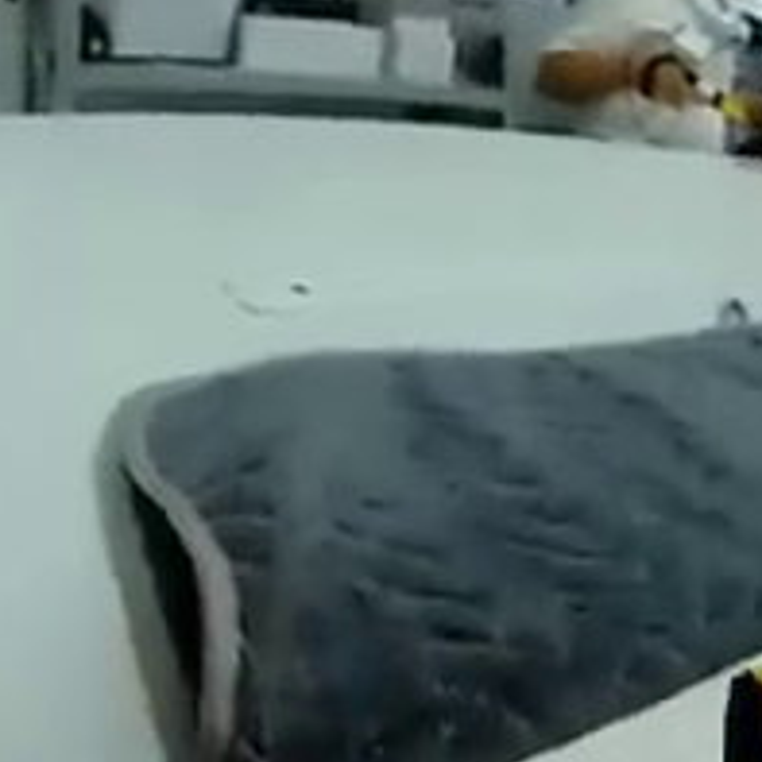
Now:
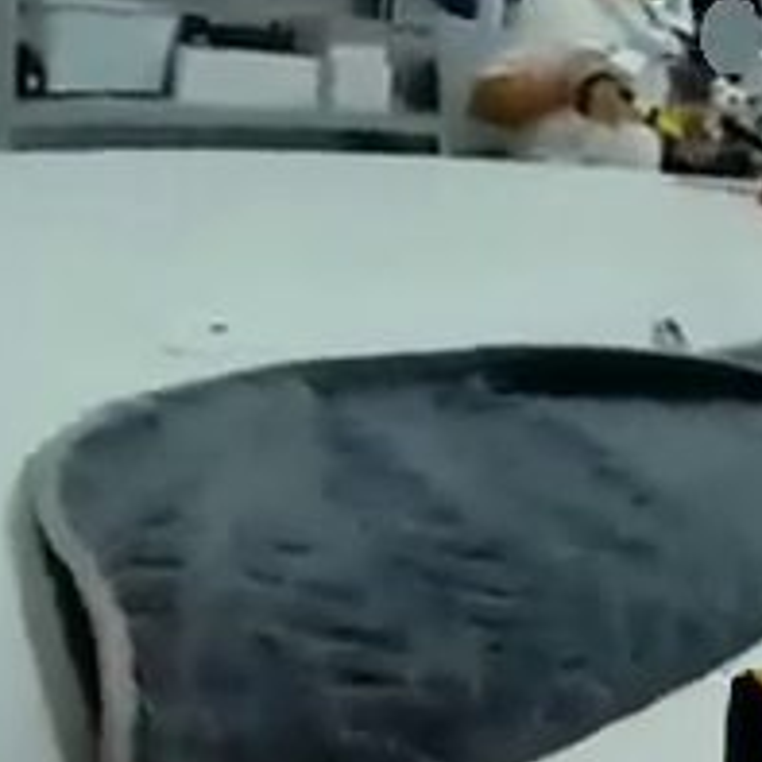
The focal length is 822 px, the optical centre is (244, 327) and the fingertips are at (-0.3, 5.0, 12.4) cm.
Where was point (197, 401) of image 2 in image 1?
[285, 357]
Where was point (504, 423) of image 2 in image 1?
[584, 393]
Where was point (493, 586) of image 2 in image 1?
[575, 548]
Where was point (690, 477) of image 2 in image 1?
[761, 453]
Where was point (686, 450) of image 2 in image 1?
[758, 426]
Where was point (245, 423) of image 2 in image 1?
[332, 379]
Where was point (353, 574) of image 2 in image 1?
[440, 532]
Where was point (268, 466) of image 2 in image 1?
[355, 422]
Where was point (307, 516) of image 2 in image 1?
[393, 473]
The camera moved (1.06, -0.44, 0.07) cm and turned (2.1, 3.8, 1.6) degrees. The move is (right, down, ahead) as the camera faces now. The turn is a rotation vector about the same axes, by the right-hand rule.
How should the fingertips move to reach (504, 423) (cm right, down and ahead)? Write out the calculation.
Same point in image 1: (584, 393)
Lens distortion: too large to triangulate
Estimated depth: about 30.1 cm
Right of the camera: about 9.9 cm
Down from the camera: about 3.7 cm
From the fingertips = (right, down, depth) - fingertips = (9.9, 3.7, 30.1) - (-0.3, 5.0, 12.4) = (10.2, -1.3, 17.7) cm
Between the fingers? no
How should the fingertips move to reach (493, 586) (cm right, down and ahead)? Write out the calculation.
Same point in image 1: (575, 548)
Lens distortion: too large to triangulate
Estimated depth: about 20.5 cm
Right of the camera: about 6.6 cm
Down from the camera: about 6.9 cm
From the fingertips = (right, down, depth) - fingertips = (6.6, 6.9, 20.5) - (-0.3, 5.0, 12.4) = (6.9, 1.9, 8.1) cm
Between the fingers? no
